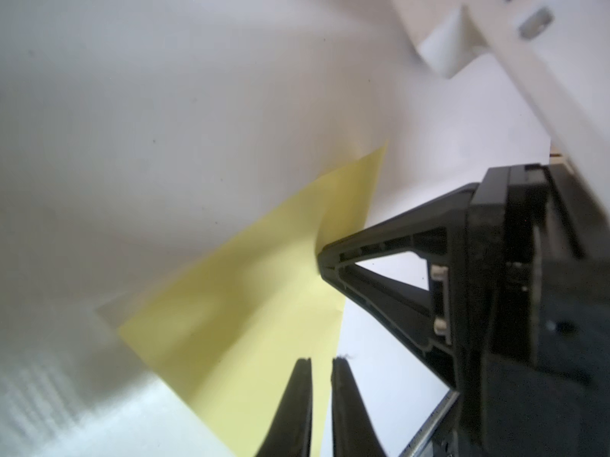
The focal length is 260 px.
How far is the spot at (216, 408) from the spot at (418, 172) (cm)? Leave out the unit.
17.8

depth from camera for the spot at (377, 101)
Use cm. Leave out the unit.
14.5

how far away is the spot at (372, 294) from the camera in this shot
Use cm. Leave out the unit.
12.6

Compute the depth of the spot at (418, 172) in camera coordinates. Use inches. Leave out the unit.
7.0

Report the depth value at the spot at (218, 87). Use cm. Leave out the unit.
9.9

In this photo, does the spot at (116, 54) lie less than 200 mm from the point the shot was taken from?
yep

